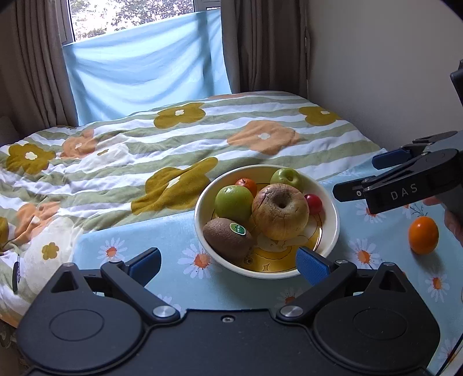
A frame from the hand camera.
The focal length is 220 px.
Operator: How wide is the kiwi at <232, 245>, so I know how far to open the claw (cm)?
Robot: Roughly 4.2 cm
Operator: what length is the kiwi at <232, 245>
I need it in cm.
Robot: Roughly 6.0 cm
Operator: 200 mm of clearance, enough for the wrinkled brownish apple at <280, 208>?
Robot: Yes
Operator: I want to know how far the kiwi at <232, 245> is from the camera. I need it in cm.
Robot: Roughly 24.2 cm
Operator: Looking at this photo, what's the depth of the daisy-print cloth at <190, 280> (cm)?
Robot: Roughly 25.5 cm
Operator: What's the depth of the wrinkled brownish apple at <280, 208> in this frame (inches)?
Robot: Roughly 9.9 in
